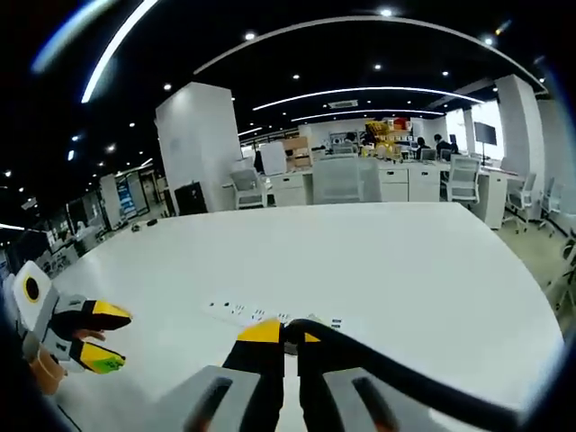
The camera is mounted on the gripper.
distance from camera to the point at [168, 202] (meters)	3.1
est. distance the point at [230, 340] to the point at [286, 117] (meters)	5.8
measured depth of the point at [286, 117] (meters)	4.9
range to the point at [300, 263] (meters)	0.4
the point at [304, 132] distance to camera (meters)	4.9
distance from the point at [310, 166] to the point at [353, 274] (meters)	2.3
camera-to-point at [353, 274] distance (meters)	0.3
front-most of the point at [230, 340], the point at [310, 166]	point at [230, 340]
